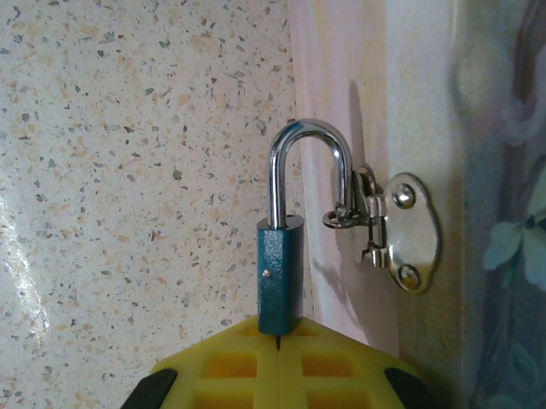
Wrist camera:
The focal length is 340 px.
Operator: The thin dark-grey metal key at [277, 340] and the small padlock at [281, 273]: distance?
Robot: Around 1.5 cm.
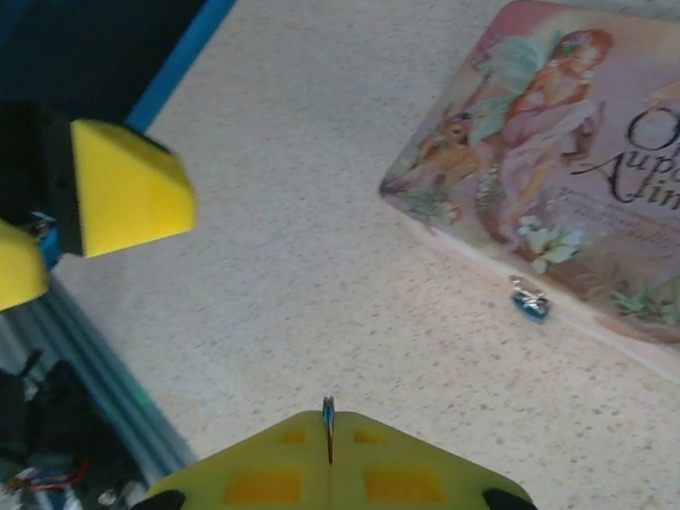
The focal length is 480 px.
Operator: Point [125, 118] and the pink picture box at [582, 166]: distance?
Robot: Around 65.6 cm.
